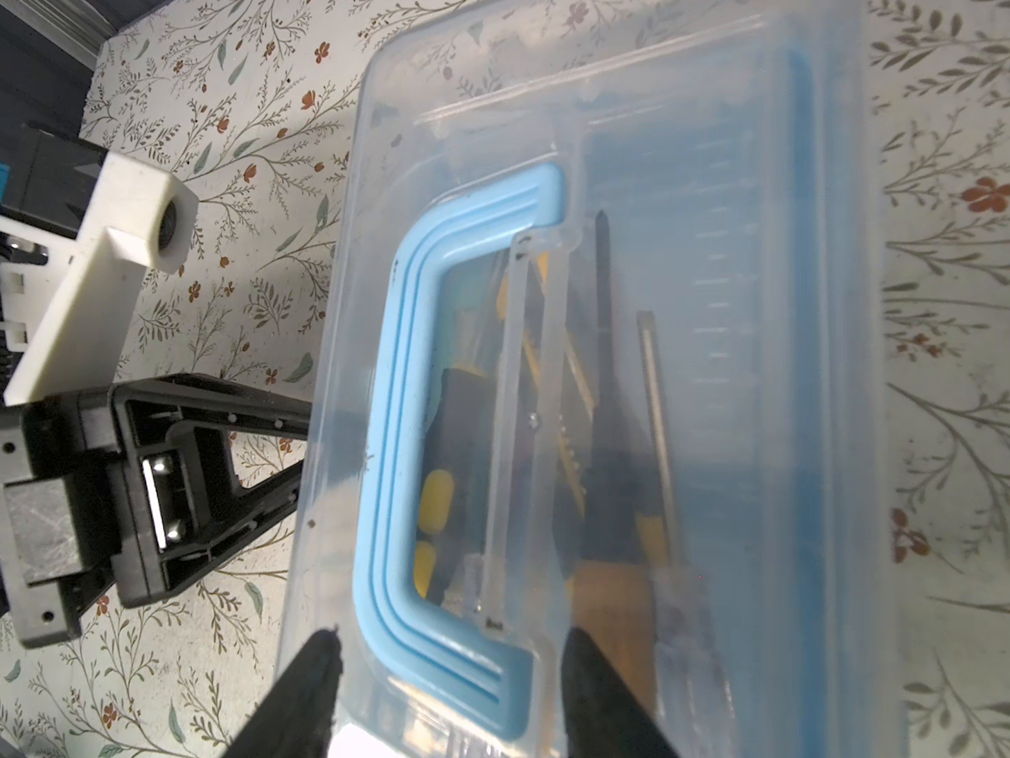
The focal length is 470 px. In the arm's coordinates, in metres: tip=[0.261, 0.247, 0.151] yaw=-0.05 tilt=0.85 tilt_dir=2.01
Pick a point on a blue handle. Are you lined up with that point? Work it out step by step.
Blue handle: pixel (427, 645)
Going straight down, the gripper lands at: (590, 581)
Gap right in the picture ≈ -0.018 m
Gap up in the picture ≈ -0.004 m
Picture right, in the arm's axes = (cos(yaw), sin(yaw)) = (cos(-0.05), sin(-0.05)) = (0.999, -0.050)
Picture up, in the arm's axes = (-sin(yaw), cos(yaw)) = (0.050, 0.999)
Move = gap right × picture right + gap up × picture up = -0.018 × (0.999, -0.050) + (-0.004) × (0.050, 0.999) = (-0.018, -0.003) m
Target = tip + move = (0.261, 0.247) + (-0.018, -0.003) = (0.243, 0.244) m
Distance to move = √((-0.018)² + (-0.003)²) = 0.018 m
Lined up (within 0.02 m)? 0.018 < 0.02, so yes
